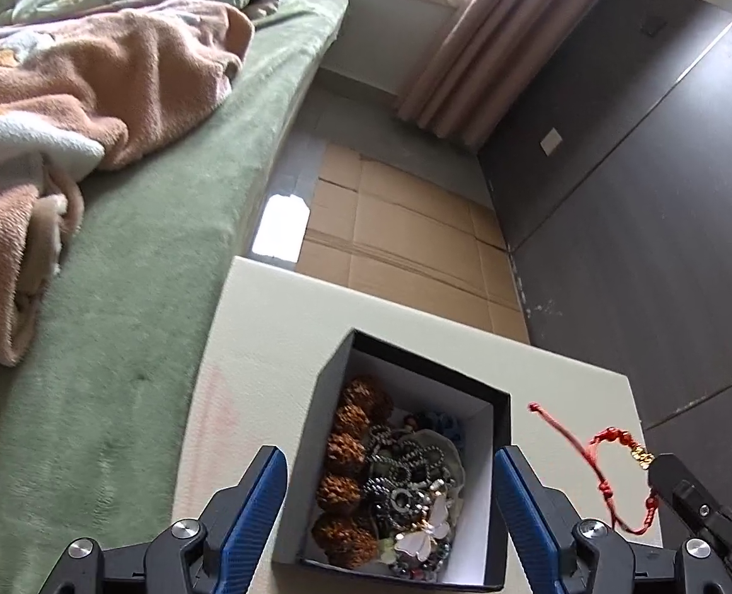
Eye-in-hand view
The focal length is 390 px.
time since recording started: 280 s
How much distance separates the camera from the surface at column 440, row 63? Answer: 126.9cm.
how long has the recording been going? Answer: 280 seconds
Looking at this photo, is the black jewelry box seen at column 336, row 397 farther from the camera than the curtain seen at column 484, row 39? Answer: No.
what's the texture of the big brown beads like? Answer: rough and bumpy
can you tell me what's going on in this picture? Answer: a gripper is over a pale table with an open box of beads and jewelry on it and a red bracelet beside the box, next to a bed with a green cover.
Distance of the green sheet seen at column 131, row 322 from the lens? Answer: 20.5cm.
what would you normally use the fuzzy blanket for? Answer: it's for keeping warm in bed.
